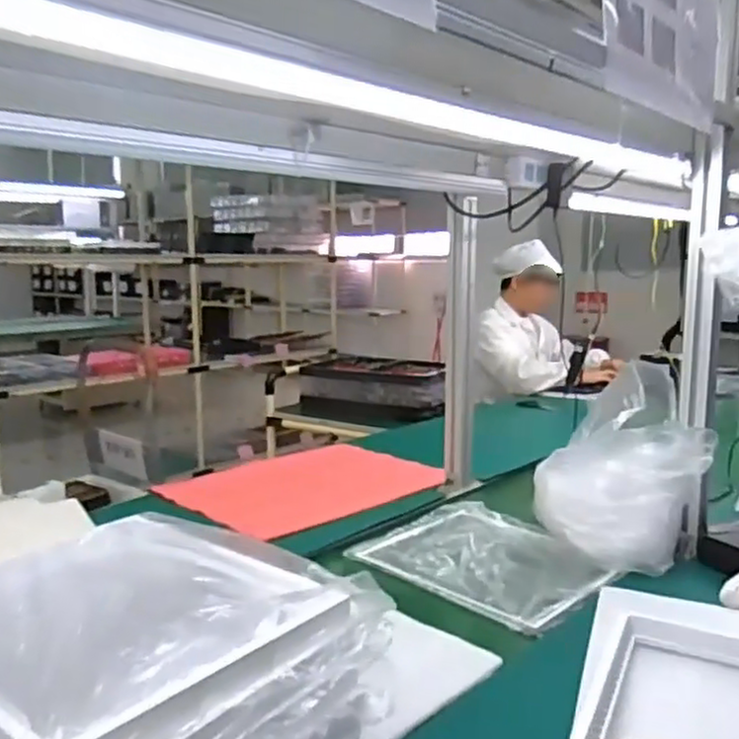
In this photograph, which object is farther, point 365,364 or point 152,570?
point 365,364

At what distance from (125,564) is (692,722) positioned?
1.862 ft

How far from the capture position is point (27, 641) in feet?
1.814

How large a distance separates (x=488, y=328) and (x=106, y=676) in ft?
6.434

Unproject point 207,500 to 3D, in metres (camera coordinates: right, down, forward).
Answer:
(-0.313, 0.254, 1.384)

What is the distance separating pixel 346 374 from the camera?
7.224 ft

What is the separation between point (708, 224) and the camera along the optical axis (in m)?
1.001

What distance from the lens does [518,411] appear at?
2135 millimetres

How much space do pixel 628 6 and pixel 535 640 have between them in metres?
0.703

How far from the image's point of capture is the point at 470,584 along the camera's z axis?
100.0cm

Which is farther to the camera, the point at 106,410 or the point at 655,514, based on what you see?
the point at 106,410

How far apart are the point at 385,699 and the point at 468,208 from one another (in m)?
0.900

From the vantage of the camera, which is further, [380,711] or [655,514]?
[655,514]

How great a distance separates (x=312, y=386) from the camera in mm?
2287

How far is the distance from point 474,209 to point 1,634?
1.008 metres

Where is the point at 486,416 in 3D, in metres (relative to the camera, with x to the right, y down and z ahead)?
(0.353, 0.142, 2.153)

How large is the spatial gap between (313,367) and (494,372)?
58.9cm

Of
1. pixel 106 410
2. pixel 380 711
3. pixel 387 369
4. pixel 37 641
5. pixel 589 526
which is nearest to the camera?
pixel 37 641

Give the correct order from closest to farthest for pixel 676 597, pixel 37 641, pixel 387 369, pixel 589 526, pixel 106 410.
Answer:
pixel 37 641
pixel 676 597
pixel 589 526
pixel 387 369
pixel 106 410

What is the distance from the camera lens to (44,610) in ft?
1.987

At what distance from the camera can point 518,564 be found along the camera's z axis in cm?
105.4

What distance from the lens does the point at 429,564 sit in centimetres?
105.4

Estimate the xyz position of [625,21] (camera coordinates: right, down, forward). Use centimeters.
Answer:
(25.6, -34.8, 71.3)
